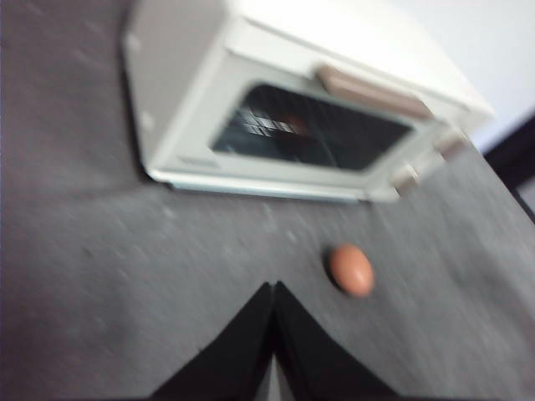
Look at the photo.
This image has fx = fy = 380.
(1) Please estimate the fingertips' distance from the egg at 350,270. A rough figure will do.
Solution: about 32cm
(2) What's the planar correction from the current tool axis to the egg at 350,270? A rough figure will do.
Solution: 8cm to the right / 15cm down
